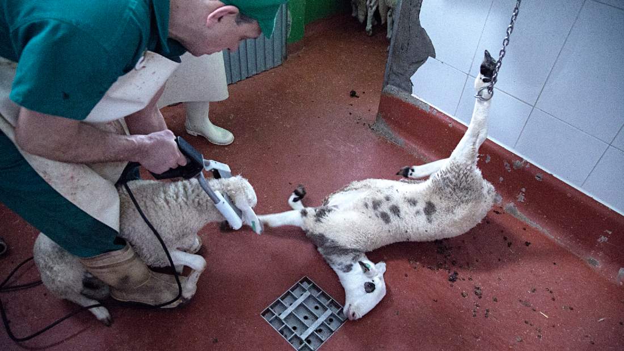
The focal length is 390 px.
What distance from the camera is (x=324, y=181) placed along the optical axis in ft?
8.05

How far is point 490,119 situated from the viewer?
89.7 inches

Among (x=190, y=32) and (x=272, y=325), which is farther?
(x=272, y=325)

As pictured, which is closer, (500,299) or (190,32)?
(190,32)

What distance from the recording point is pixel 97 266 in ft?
5.04

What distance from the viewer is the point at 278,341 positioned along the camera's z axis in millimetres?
1699

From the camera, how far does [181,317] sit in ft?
5.80

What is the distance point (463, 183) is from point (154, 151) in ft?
4.64

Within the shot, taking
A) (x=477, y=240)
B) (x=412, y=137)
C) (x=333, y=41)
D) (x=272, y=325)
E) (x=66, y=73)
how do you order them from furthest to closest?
(x=333, y=41) > (x=412, y=137) > (x=477, y=240) > (x=272, y=325) > (x=66, y=73)

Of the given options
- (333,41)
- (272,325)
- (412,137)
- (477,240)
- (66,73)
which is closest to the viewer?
(66,73)

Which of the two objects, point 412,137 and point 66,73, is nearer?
point 66,73

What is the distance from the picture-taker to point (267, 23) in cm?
118

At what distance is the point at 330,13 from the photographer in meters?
4.20

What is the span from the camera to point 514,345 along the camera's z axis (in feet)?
5.73

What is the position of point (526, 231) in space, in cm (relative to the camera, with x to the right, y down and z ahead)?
(124, 32, 224)

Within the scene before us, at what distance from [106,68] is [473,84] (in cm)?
197

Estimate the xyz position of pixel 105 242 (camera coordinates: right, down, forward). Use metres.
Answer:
(-0.77, 0.25, 1.45)

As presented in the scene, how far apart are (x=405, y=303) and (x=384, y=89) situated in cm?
151

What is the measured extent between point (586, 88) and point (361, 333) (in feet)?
5.10

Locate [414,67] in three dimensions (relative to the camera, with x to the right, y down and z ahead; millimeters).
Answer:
(669, -707, 2541)

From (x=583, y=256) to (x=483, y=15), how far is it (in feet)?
4.61

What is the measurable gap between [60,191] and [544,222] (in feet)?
7.78

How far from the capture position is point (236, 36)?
3.89ft
